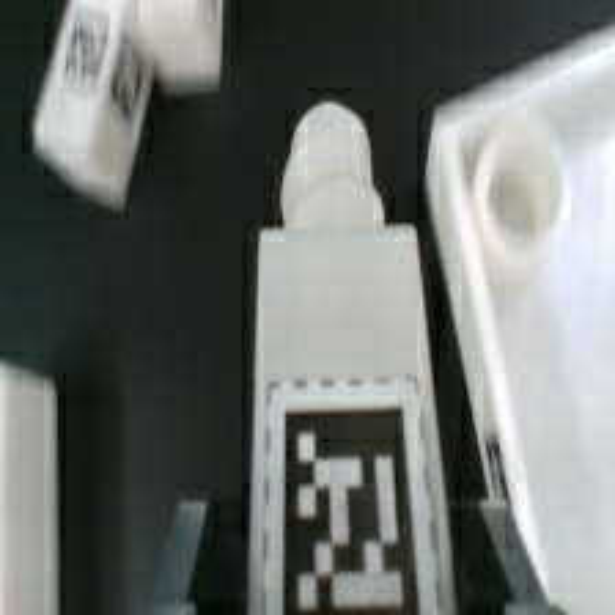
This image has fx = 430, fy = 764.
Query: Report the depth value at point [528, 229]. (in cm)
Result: Approximately 18 centimetres.
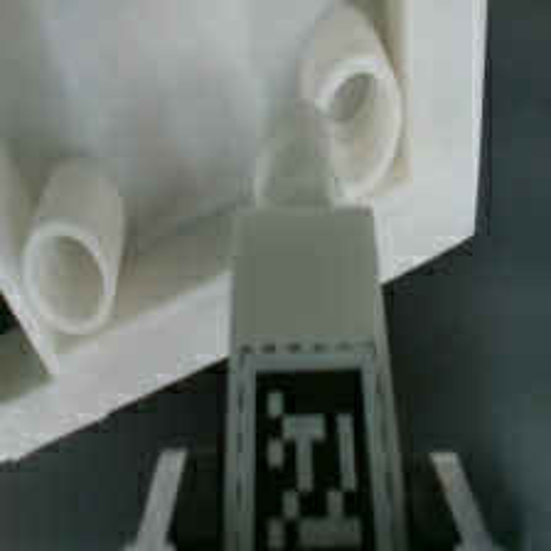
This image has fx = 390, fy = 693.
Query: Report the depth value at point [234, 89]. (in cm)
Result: Approximately 16 centimetres.
